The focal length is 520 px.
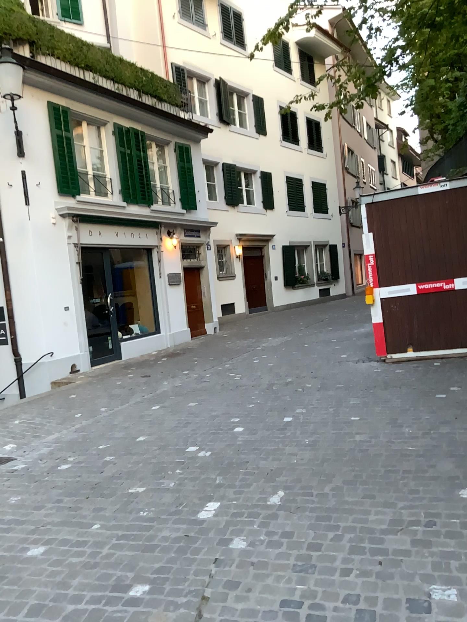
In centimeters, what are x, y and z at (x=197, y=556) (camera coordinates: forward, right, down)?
(269, -18, 131)

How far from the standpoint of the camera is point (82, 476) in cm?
416

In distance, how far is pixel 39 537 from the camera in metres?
3.14

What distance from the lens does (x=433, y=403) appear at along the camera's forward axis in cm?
484

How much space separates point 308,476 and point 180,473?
3.30ft

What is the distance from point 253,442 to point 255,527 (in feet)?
5.42

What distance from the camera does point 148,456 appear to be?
448 centimetres

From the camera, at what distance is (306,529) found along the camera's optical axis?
284 centimetres

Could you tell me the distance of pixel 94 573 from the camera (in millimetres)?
2654

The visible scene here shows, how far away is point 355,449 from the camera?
4074 mm

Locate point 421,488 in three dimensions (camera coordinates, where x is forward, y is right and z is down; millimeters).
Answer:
(3217, 1169, 1145)

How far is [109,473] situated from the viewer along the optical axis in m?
4.15

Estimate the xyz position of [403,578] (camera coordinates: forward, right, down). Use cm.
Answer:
(231, 76, 122)

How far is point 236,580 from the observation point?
245cm
